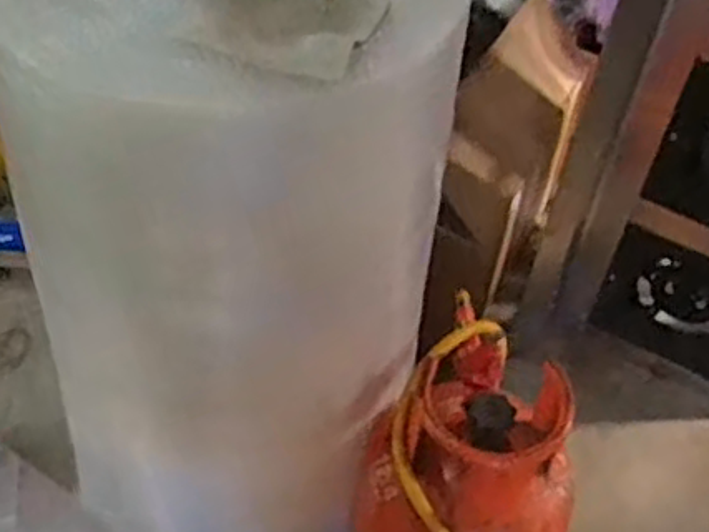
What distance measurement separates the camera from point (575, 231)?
174.5 centimetres

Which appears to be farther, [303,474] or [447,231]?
[447,231]

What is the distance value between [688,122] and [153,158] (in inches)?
36.69

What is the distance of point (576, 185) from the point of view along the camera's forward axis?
172.3cm

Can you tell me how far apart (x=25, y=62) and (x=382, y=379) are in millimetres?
784

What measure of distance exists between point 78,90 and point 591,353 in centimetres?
137.9

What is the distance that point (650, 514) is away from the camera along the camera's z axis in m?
1.857

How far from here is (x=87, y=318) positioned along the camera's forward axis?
1167mm

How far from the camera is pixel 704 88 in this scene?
143.8cm

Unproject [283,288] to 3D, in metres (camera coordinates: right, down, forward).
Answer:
(-0.088, 0.028, 1.140)

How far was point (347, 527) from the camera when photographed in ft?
4.656

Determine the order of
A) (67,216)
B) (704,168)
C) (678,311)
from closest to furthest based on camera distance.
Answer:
1. (67,216)
2. (704,168)
3. (678,311)

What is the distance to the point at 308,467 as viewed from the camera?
1372mm

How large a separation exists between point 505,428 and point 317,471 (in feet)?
1.093

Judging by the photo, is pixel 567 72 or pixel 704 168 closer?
pixel 704 168

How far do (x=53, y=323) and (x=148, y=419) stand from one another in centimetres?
22.0

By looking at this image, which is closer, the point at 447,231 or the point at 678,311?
the point at 447,231

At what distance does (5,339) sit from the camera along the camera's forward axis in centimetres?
187.1

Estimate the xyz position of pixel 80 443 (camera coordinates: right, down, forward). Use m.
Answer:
(-0.420, 0.271, 1.412)

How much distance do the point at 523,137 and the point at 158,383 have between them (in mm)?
950

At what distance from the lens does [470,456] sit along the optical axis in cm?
117.0

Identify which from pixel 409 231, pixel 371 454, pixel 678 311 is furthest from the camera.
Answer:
pixel 678 311

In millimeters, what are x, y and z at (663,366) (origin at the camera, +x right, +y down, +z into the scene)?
(632, 206, 1891)
